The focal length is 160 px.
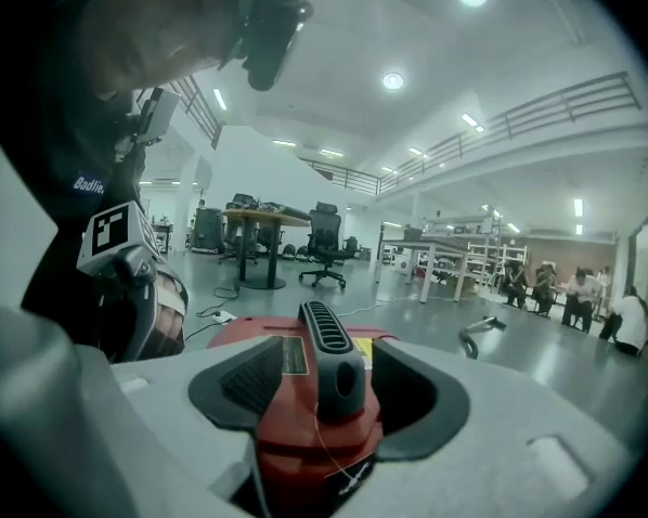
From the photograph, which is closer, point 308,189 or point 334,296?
point 334,296

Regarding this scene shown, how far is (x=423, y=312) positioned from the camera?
1371mm

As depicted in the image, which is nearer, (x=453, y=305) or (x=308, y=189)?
(x=453, y=305)

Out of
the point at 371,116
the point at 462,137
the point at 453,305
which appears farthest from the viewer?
the point at 371,116

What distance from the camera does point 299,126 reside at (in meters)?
5.312

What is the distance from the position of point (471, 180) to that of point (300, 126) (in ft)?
19.989

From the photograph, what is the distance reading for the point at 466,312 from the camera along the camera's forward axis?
54.21 inches

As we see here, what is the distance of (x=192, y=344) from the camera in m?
0.586

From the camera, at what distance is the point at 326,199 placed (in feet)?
13.666

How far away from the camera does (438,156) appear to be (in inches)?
123.65

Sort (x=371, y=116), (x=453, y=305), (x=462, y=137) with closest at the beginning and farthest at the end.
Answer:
(x=453, y=305), (x=462, y=137), (x=371, y=116)

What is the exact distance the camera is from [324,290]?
70.62 inches

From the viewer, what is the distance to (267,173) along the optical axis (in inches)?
138.25

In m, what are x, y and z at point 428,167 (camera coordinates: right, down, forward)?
(2.859, -2.500, 3.631)

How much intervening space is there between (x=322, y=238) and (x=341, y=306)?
3.261 ft

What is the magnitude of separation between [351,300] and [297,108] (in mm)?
6381

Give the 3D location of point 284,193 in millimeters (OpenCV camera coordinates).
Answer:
(-953, -1570, 3691)

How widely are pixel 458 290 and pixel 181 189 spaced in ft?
17.482

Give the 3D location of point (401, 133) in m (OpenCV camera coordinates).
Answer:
(2.643, -4.283, 4.410)

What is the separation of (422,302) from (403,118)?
17.719ft

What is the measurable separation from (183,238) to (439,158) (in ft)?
20.524

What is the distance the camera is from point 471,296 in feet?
6.850

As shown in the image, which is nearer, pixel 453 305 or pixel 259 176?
pixel 453 305
